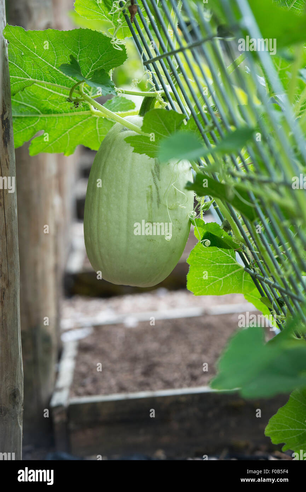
How about the pale green squash, does it exceed 10 centimetres across?
Yes
Give me the longest visible dimension of the pale green squash. (in cm) Round it. Say it as you would aloud.
Twenty-eight centimetres
